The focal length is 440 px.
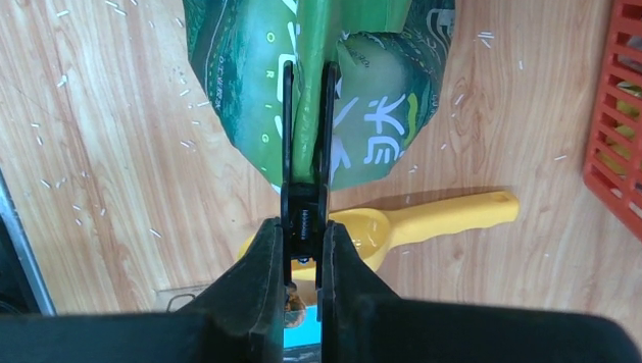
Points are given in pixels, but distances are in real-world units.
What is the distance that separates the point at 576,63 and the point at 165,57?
0.30 metres

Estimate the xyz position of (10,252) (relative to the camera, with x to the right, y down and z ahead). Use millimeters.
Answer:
(-262, 60, 355)

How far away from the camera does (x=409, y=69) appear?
18.5 cm

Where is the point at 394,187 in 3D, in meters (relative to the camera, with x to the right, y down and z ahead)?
(0.060, 0.005, 0.367)

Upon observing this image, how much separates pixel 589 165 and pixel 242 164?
27.5 centimetres

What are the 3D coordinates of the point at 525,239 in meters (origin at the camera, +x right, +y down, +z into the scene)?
(0.184, 0.052, 0.404)

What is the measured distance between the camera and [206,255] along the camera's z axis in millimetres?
379

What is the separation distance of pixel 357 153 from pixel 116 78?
213 mm

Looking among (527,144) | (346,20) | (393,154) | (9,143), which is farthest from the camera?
(527,144)

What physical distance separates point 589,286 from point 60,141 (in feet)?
1.61

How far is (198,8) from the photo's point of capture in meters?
0.22

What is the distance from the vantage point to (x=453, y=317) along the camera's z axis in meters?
0.03

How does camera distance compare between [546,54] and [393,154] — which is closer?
[393,154]

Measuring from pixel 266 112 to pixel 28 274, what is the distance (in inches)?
12.47

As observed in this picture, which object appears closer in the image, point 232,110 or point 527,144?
point 232,110

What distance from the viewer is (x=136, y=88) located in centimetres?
31.2

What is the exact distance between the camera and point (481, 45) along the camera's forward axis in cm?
32.4

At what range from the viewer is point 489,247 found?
40.4 cm

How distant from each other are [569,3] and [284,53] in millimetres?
254

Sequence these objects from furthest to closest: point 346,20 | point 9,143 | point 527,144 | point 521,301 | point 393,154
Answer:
point 521,301 → point 527,144 → point 9,143 → point 393,154 → point 346,20

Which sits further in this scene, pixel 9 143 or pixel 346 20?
pixel 9 143

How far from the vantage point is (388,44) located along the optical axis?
18.0 cm

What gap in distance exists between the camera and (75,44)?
0.29 metres
